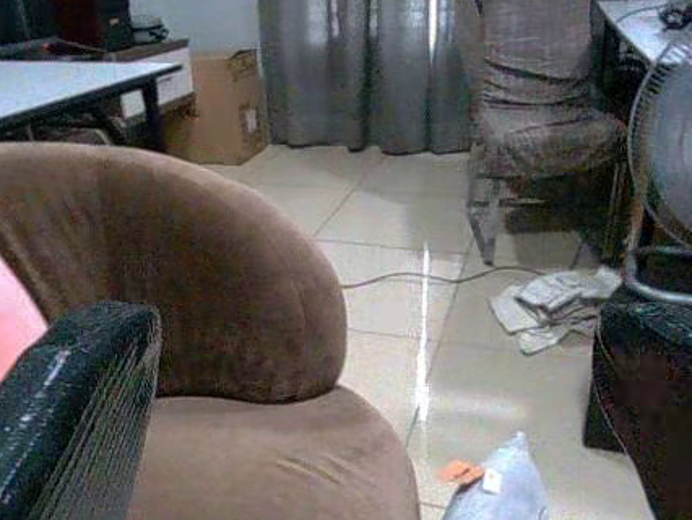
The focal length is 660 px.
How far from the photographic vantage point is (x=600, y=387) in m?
0.10

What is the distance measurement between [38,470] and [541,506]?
0.76 metres

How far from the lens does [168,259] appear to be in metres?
0.86

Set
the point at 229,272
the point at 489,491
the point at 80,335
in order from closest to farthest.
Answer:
the point at 80,335 → the point at 489,491 → the point at 229,272

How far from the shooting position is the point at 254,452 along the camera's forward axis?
765mm

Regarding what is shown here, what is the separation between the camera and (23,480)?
0.06 m

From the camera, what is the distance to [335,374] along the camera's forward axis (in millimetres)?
895

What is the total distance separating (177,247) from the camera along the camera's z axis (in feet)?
2.82

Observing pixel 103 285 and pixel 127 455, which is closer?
pixel 127 455

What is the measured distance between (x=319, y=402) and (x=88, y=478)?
818mm

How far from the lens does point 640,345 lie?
0.09m

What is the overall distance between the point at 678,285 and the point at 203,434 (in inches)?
32.81

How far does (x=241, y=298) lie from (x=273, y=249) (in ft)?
0.25

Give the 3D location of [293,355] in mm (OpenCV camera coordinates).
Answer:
(-70, 124, 857)

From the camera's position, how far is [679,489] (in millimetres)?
85

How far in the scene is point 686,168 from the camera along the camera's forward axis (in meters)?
1.09

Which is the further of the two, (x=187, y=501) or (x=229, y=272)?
(x=229, y=272)

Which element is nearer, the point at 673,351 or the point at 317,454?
the point at 673,351

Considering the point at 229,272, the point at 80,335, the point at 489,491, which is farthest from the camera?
the point at 229,272

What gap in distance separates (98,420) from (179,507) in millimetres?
699

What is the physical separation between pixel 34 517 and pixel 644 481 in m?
0.08

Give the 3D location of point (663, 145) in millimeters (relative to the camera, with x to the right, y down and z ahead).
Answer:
(519, -187, 1098)

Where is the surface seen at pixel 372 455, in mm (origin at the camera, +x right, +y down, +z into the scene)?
(31, 230, 774)
